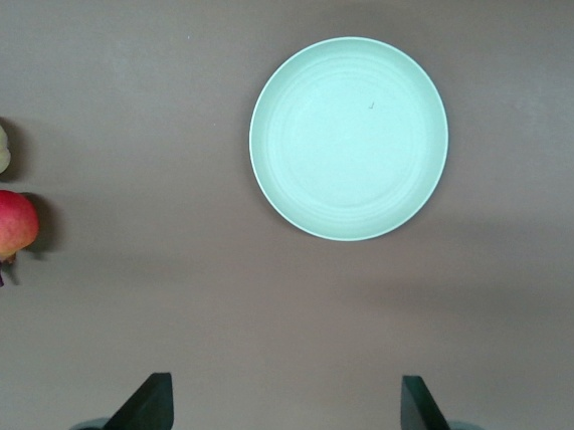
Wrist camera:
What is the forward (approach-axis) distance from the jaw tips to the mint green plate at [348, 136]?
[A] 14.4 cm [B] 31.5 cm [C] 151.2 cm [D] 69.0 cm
[B]
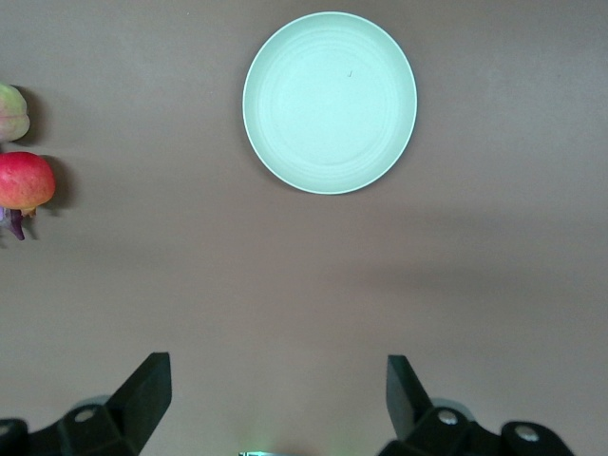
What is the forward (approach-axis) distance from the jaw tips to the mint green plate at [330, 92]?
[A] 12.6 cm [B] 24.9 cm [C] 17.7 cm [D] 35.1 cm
[D]
